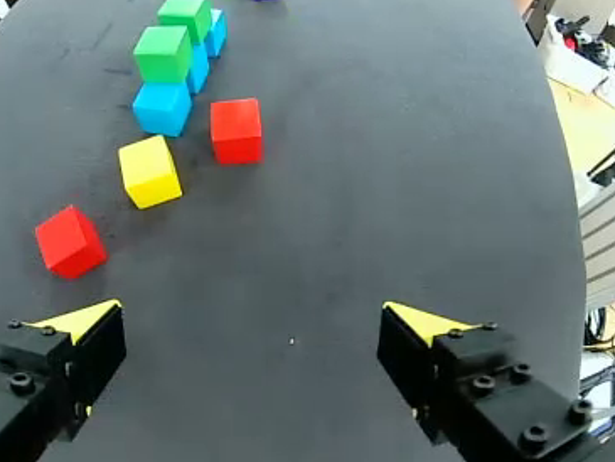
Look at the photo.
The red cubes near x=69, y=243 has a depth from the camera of 17.0 cm.
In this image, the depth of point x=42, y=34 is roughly 26.5 cm.
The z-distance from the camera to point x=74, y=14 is 27.8 cm.
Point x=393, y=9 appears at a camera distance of 30.9 cm.
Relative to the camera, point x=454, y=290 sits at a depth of 21.3 cm.
